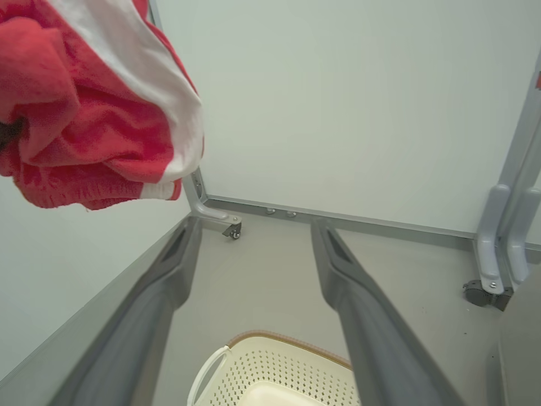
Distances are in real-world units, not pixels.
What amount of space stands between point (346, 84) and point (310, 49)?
0.13 metres

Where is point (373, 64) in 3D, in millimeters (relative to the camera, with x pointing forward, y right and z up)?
(690, 250, 340)

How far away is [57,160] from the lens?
15.1 centimetres

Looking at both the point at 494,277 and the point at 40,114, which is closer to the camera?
the point at 40,114

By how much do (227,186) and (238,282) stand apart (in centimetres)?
39.8

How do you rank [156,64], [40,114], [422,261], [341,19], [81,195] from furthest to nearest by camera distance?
[422,261]
[341,19]
[81,195]
[156,64]
[40,114]

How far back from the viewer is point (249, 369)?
55.4 centimetres

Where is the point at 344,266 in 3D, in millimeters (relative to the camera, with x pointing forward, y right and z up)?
(88, 23, -20)

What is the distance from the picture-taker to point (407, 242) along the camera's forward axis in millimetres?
913

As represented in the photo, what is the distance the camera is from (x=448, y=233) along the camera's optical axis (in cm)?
83.9

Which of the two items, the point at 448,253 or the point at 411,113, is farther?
the point at 448,253

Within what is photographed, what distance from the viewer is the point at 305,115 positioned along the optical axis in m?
0.82

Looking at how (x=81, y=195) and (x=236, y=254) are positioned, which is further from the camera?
(x=236, y=254)

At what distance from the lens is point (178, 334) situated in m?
0.71

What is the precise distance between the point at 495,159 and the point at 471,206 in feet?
0.45

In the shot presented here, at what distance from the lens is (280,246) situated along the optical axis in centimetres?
95.2

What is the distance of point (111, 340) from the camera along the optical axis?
0.06m

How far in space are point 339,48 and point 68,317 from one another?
38.31 inches

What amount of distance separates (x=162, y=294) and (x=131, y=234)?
0.83 meters

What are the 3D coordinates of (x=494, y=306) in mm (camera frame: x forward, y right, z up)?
(690, 536, -248)

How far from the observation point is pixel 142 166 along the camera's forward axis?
0.18 m

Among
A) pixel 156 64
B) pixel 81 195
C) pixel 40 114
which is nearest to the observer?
pixel 40 114

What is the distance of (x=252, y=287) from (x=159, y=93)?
0.73m
